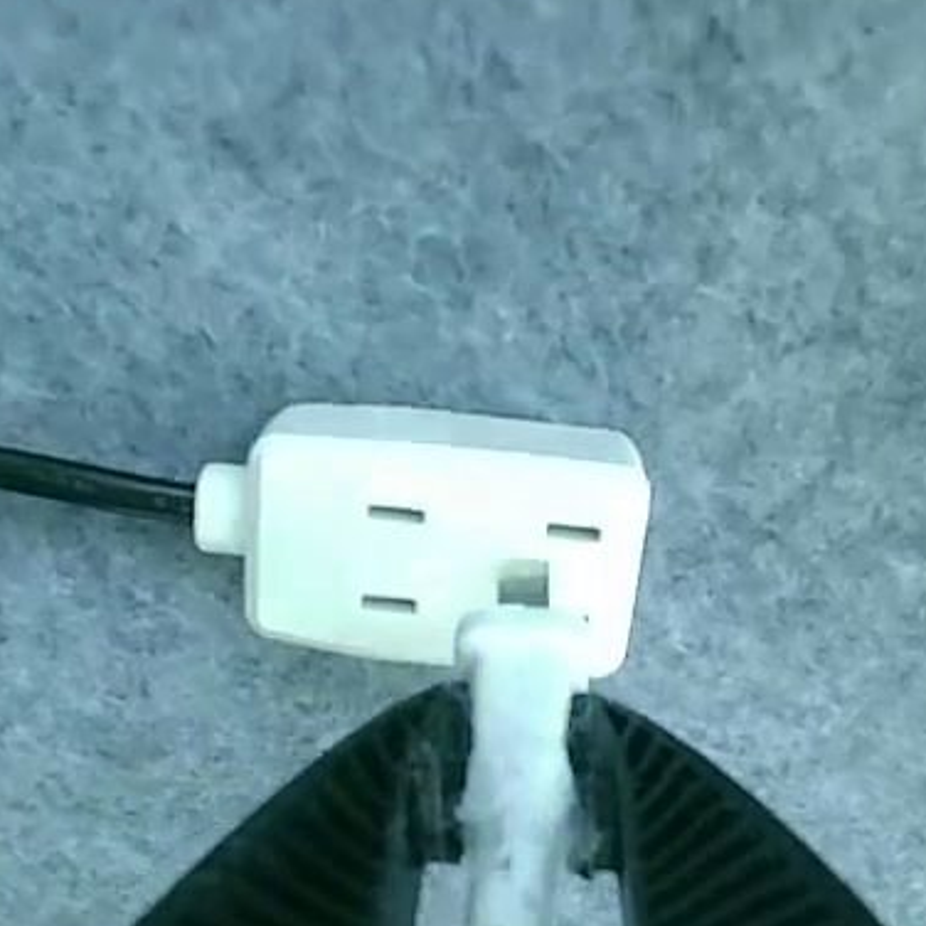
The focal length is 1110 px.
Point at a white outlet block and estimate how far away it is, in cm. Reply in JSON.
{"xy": [380, 520], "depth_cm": 13.6}
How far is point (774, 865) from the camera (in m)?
0.099
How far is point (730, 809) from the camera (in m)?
0.107
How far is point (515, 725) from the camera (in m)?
0.121
